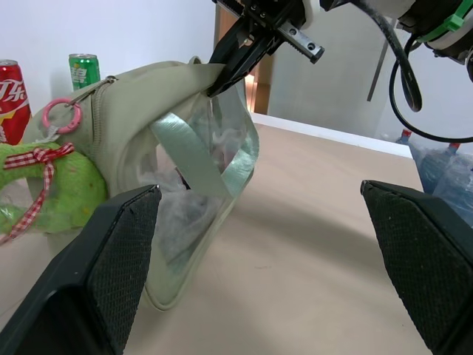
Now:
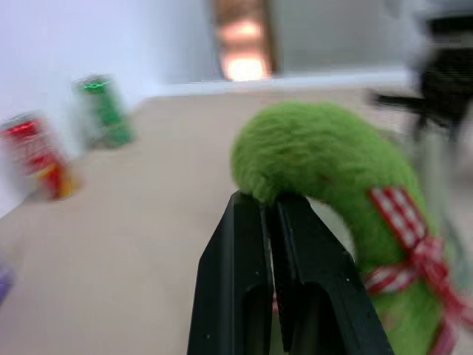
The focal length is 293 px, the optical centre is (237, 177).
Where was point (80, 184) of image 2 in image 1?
hidden
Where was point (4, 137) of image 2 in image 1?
out of view
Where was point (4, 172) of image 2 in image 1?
out of view
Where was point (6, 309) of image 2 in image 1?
out of view
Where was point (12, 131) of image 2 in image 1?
out of view
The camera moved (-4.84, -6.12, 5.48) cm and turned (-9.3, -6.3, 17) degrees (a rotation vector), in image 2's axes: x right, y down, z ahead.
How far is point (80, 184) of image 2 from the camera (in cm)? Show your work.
In image 1: hidden, so can't triangulate
Depth ≈ 51.6 cm
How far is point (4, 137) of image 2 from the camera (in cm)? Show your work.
In image 1: out of view, so can't triangulate
Depth ≈ 42.3 cm
